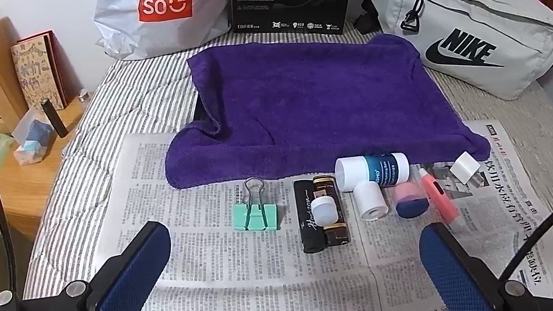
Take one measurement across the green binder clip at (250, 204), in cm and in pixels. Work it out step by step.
Real size: about 3.8 cm
Endpoints: (234, 204), (274, 204)
Size in pixels = 274 - 234 = 40 px
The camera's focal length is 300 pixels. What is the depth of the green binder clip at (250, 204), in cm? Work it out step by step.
Depth = focal length * real size / size in pixels = 300 * 3.8 / 40 = 28.5 cm
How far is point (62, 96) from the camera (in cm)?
62.0
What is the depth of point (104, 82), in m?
0.429
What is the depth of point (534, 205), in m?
0.301
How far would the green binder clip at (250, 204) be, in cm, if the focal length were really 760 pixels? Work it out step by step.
Depth = focal length * real size / size in pixels = 760 * 3.8 / 40 = 72.2 cm
